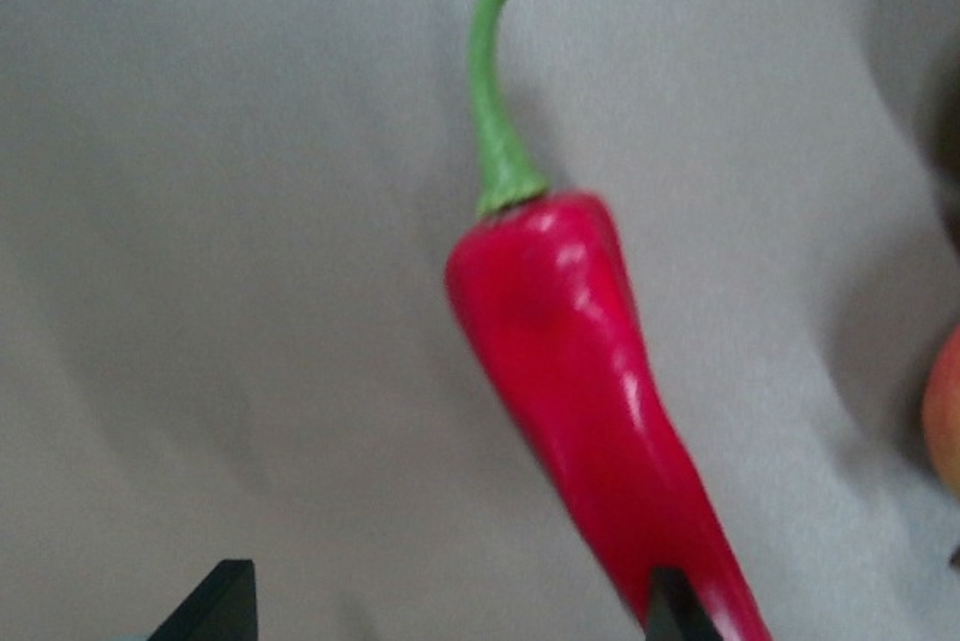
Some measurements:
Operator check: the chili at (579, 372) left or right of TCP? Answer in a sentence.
Horizontally, the chili at (579, 372) is offset from the gripper to the right.
